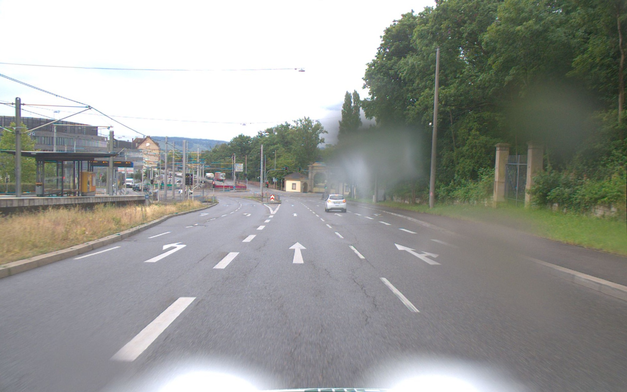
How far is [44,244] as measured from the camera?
43.1 ft

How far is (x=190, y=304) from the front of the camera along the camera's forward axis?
296 inches

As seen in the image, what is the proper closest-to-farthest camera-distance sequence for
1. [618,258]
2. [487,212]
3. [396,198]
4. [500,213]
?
[618,258]
[500,213]
[487,212]
[396,198]

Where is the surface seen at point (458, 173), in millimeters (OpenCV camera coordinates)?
(12201, -1632, 46165)

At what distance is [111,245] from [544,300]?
12.3 metres

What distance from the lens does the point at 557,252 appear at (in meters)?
13.7

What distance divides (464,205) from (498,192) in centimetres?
574

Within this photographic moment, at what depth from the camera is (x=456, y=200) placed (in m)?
40.3

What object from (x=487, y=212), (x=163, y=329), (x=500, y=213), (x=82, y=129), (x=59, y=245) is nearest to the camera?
(x=163, y=329)

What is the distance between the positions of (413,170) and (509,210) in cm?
2162

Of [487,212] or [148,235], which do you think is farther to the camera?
[487,212]

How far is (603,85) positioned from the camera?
103 ft

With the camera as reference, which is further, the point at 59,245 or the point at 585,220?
the point at 585,220

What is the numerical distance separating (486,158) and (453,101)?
5089mm

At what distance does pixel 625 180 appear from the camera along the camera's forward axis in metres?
20.2

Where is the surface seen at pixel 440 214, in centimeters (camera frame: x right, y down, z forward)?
(819, 135, 3541)

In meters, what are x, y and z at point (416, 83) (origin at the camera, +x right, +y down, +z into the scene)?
(8.80, -9.42, 47.58)

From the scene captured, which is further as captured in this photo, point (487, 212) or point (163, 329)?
point (487, 212)

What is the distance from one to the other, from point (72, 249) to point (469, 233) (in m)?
13.9

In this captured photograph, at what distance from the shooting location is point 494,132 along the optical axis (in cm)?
4438

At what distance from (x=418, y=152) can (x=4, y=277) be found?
148 ft

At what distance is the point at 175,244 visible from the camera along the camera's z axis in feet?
54.6

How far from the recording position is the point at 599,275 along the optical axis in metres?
9.72
